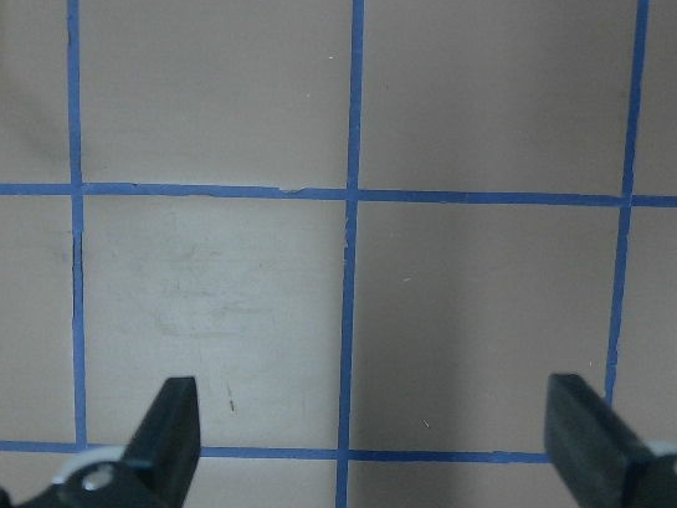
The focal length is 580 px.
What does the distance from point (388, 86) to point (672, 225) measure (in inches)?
10.99

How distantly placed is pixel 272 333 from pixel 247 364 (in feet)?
0.117

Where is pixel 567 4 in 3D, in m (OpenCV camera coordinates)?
(0.197, -0.215, 0.500)

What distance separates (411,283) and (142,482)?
1.378 feet

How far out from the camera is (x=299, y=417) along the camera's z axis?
1.690 feet

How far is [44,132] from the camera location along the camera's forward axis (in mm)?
492

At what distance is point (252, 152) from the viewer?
19.66 inches

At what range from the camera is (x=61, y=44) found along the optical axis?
1.600 feet

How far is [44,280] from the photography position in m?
0.500

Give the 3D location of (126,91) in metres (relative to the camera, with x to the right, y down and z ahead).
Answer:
(-0.184, -0.141, 0.492)

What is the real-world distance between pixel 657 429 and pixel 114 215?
52.0 centimetres

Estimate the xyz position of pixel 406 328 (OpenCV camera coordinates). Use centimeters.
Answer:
(6.0, 6.6, 51.3)

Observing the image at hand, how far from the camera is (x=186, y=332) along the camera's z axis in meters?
0.507

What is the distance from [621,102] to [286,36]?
0.297 m

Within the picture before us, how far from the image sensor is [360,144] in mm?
502

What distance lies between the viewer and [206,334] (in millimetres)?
508

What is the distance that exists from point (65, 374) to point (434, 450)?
0.336 metres

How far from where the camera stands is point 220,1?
0.490m
